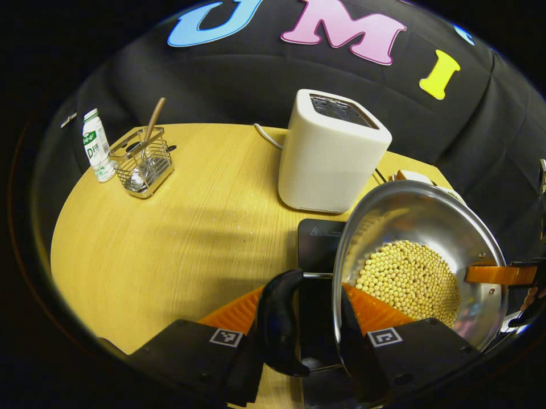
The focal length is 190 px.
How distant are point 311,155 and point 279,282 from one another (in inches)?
6.09

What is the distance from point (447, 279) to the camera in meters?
0.146

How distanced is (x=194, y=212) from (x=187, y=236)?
0.047m

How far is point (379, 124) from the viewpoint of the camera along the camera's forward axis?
0.630 ft

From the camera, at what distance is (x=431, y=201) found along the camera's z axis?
0.563 ft

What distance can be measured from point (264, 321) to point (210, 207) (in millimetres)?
231

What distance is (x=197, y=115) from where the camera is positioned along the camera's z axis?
1.796 feet

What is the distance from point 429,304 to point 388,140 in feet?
0.783

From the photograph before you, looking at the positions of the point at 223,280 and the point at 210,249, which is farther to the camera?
the point at 210,249

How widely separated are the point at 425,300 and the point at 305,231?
18.4 centimetres

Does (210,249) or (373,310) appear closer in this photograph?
(373,310)

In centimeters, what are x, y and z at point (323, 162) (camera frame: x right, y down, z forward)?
(5.7, -5.6, 20.6)

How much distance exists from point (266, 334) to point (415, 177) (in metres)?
0.422

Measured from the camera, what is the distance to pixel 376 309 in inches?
3.24

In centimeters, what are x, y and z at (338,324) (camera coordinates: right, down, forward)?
(3.2, 7.7, 7.7)

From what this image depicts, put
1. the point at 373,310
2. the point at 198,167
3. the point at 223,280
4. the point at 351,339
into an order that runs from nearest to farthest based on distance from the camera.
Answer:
the point at 351,339 < the point at 373,310 < the point at 223,280 < the point at 198,167

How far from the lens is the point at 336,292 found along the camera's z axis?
0.097 metres

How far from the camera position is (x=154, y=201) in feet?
0.922

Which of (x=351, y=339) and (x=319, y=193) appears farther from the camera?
(x=319, y=193)

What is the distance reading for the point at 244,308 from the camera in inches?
3.95

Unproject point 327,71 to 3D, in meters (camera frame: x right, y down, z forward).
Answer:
(0.137, -0.474, 0.409)

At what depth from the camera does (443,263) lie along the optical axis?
0.539 feet

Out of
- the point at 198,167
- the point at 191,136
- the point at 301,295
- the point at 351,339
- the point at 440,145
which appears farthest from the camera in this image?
the point at 440,145
